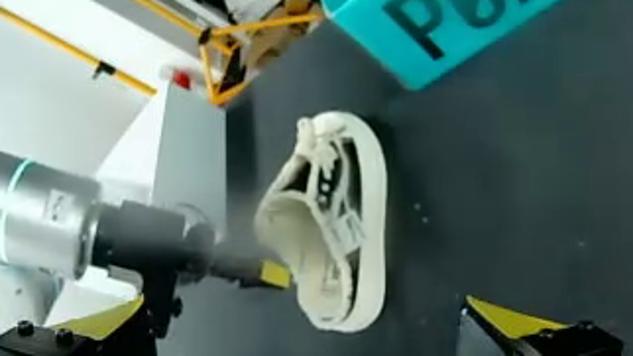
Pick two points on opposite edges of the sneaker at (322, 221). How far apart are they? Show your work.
Real size ≈ 13.5 cm
Edges: (256, 220), (384, 223)
Size in pixels = √((384 - 256)² + (223 - 220)²) = 128 px
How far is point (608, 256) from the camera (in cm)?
26.1
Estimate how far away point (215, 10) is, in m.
2.66
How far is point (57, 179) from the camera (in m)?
0.32
